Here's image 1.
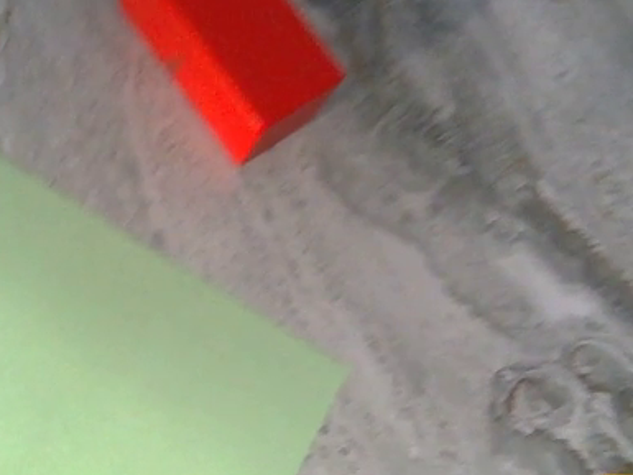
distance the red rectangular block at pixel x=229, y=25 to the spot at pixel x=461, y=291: 4.1 inches
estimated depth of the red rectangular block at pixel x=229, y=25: 6.5 inches
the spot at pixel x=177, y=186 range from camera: 7.2 inches
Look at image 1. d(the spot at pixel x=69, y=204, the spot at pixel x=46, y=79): 1.5 inches
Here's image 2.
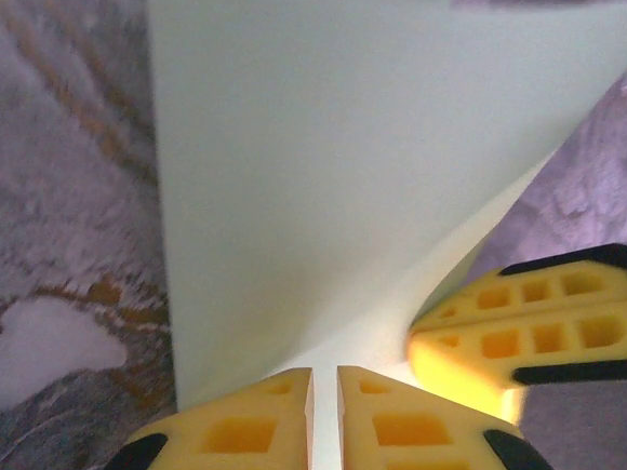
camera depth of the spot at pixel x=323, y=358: 4.5 inches
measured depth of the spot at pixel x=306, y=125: 3.6 inches
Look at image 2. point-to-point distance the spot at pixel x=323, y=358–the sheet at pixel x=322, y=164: 2.0 inches
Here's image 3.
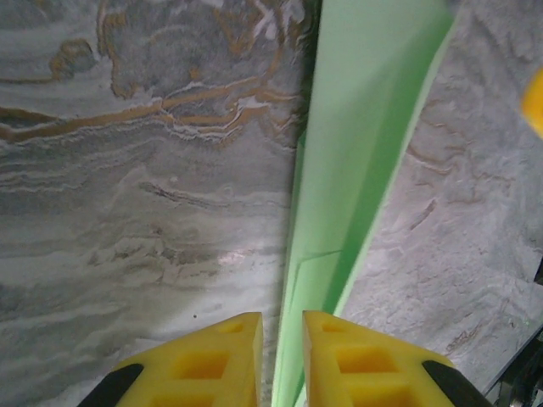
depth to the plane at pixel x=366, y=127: 5.1 inches
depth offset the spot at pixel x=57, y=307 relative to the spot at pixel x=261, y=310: -1.5 inches
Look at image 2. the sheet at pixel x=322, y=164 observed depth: 3.9 inches
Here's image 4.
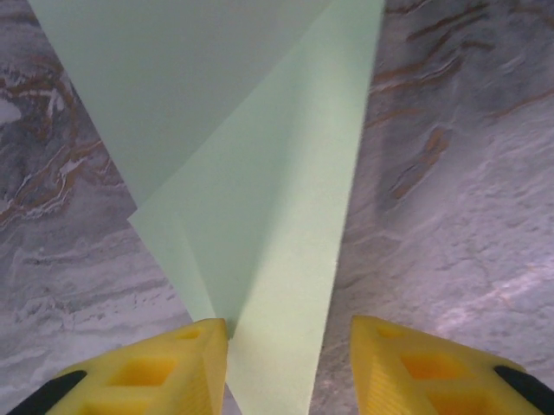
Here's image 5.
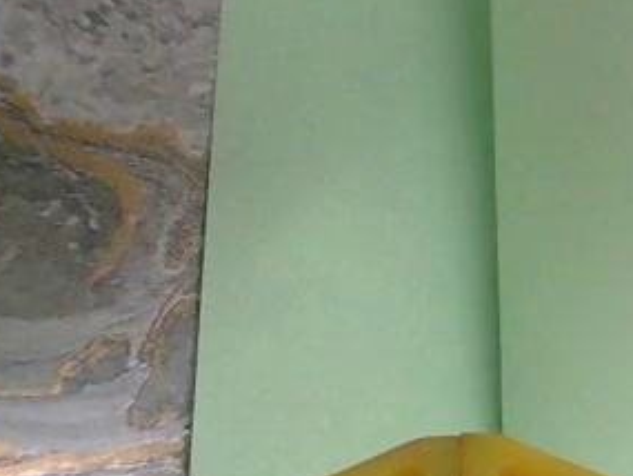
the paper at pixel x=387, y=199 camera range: 5.2 inches
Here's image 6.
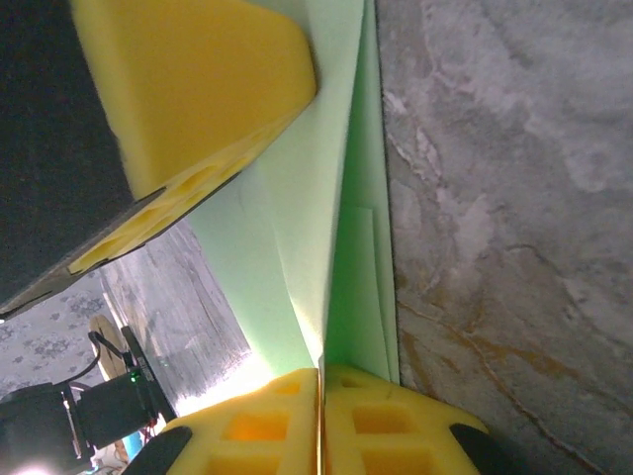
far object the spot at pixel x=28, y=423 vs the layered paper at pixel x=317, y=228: the spot at pixel x=28, y=423
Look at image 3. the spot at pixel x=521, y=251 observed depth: 10.8 inches
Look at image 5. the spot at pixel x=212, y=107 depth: 4.4 inches
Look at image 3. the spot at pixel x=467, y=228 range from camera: 8.1 inches
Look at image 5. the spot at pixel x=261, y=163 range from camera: 4.7 inches
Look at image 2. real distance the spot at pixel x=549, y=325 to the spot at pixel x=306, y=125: 3.2 inches
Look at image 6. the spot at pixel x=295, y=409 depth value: 2.8 inches
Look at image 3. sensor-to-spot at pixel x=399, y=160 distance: 5.7 inches
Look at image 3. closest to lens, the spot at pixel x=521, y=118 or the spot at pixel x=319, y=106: the spot at pixel x=319, y=106
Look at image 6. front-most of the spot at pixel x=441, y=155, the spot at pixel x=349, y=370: the spot at pixel x=441, y=155
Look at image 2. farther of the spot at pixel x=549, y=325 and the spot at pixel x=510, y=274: the spot at pixel x=510, y=274
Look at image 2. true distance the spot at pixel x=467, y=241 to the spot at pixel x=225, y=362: 3.6 inches
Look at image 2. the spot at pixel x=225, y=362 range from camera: 3.7 inches
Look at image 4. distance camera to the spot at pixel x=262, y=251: 4.2 inches
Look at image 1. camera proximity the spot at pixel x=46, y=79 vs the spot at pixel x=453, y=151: the spot at pixel x=46, y=79
